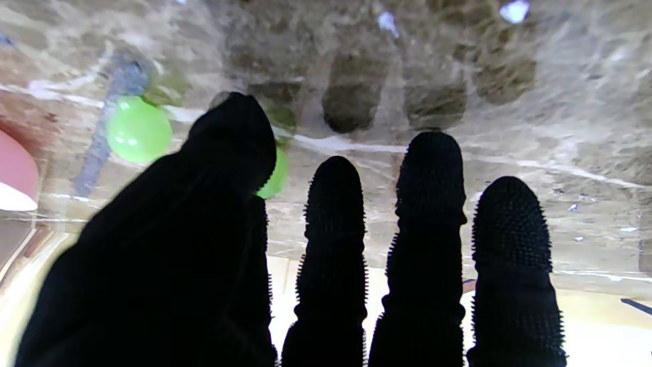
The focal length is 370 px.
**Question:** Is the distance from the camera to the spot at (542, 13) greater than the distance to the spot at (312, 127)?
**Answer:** Nope.

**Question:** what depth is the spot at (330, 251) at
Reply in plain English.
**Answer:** The z-distance from the camera to the spot at (330, 251) is 11.0 centimetres.

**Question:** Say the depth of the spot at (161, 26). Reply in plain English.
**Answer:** The camera sees the spot at (161, 26) at a depth of 8.6 centimetres.

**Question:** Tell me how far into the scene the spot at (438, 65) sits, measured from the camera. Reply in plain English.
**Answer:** In camera coordinates, the spot at (438, 65) has a depth of 9.0 centimetres.

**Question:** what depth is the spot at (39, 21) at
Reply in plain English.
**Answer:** The spot at (39, 21) lies at roughly 8.7 centimetres from the camera.

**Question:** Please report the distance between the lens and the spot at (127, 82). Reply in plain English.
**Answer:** The camera sees the spot at (127, 82) at a depth of 10.7 centimetres.

